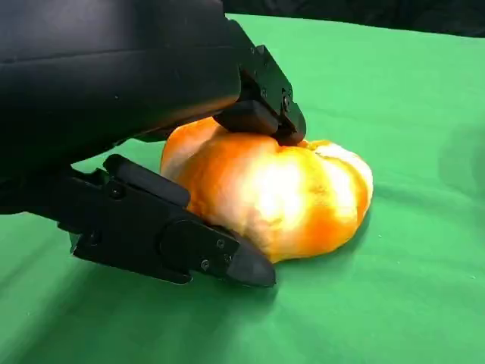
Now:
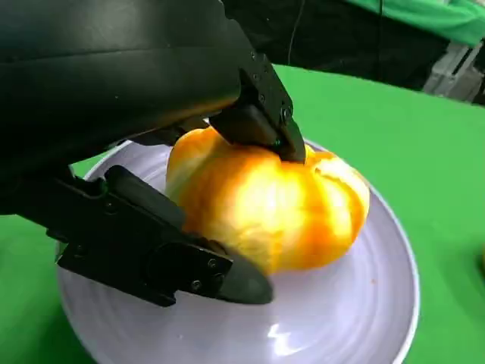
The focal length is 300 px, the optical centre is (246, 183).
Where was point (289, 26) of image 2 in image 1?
out of view
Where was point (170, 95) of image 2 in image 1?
on the gripper
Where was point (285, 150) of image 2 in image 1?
moved
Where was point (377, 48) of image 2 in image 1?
out of view
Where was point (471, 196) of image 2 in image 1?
out of view
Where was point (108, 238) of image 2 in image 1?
on the gripper
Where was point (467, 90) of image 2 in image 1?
out of view
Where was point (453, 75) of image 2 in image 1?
out of view
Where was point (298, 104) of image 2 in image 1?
out of view
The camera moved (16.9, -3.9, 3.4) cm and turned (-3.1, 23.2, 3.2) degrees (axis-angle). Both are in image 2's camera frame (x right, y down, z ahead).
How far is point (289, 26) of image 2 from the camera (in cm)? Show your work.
Same point in image 1: out of view, so can't triangulate
Depth ~ 71.1 cm
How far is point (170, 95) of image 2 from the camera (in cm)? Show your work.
Same point in image 1: it moves with the camera, so can't triangulate
Depth ~ 6.8 cm
